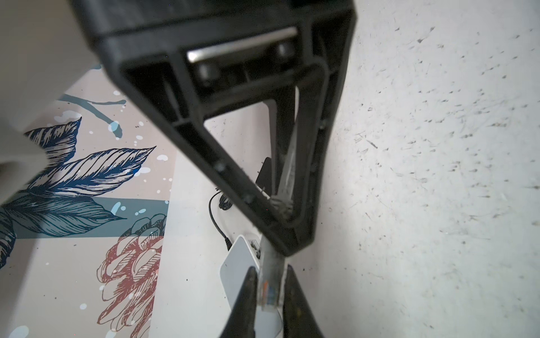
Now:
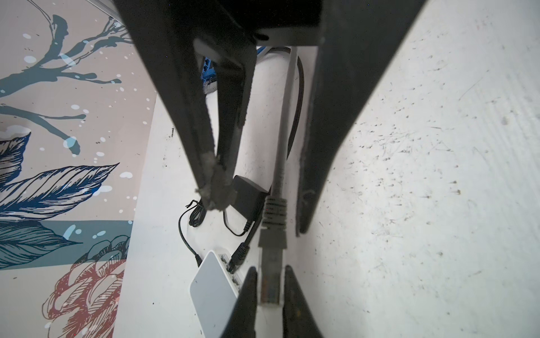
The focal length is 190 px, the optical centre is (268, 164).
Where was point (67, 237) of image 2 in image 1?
[114, 212]
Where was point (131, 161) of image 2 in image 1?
[166, 145]
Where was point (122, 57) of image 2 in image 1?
hidden
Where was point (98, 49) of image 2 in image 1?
hidden
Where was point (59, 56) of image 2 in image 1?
hidden
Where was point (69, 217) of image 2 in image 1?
[115, 195]
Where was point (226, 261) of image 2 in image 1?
[256, 247]
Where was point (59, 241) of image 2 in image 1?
[108, 216]
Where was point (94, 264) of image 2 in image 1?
[136, 238]
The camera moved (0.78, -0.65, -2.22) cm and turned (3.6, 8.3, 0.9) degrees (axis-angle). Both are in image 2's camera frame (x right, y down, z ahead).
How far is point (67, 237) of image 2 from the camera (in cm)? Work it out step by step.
Match in image 1: (114, 212)
Lens distortion: small
Corrected for the turn = (114, 212) rotated by (-3.6, -8.3, -0.9) degrees = (59, 236)
Shift in x = 59 - 67 = -8 px, too small to triangulate
Estimated depth: about 41.6 cm
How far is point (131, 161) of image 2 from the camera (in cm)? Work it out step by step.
Match in image 1: (166, 145)
Lens distortion: small
Corrected for the turn = (166, 145) rotated by (-3.6, -8.3, -0.9) degrees = (128, 158)
Shift in x = 128 - 131 = -3 px, too small to triangulate
Estimated depth: about 54.1 cm
